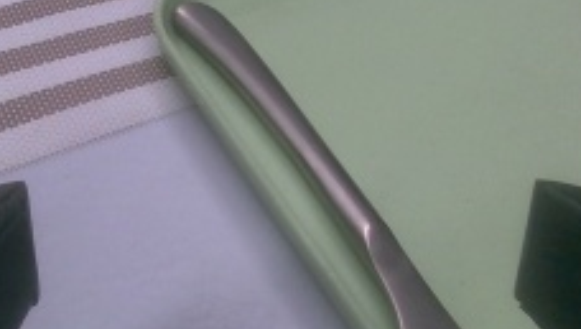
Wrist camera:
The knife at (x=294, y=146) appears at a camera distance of 0.17 m.
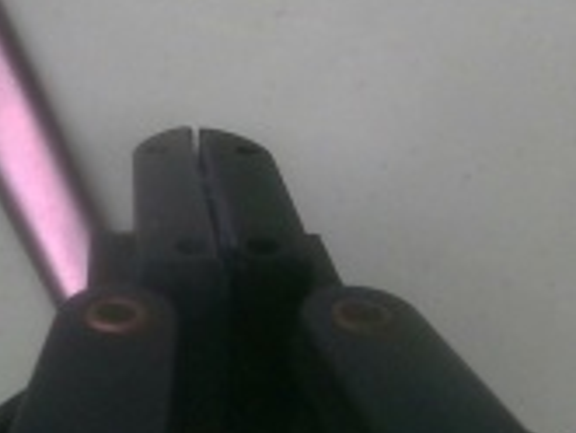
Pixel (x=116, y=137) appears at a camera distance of 0.12 m.
